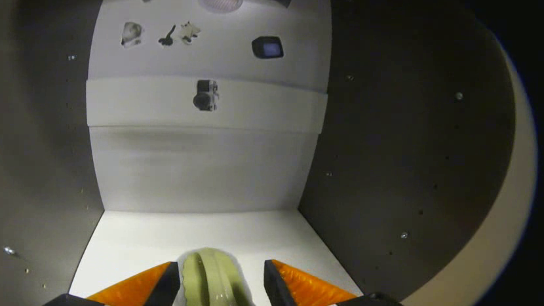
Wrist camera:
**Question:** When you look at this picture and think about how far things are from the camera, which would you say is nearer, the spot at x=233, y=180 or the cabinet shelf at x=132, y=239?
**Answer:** The cabinet shelf at x=132, y=239.

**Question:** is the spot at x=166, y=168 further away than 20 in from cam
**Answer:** No.

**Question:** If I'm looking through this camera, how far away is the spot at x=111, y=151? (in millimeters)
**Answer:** 246 mm.

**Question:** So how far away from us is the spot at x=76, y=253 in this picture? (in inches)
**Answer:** 5.7 in.

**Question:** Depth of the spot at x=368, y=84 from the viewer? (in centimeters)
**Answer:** 25.1 cm.

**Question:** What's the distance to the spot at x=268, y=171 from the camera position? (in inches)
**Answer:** 14.3 in.

